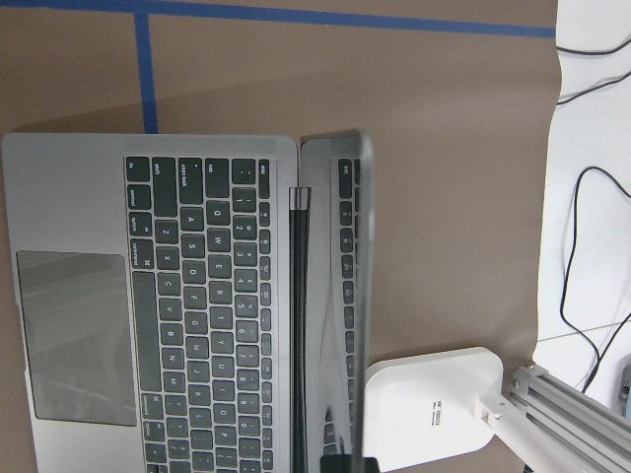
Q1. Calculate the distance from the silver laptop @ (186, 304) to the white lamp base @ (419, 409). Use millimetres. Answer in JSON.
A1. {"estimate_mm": 267}

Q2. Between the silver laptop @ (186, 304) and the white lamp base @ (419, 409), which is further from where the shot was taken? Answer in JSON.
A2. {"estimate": "white lamp base"}

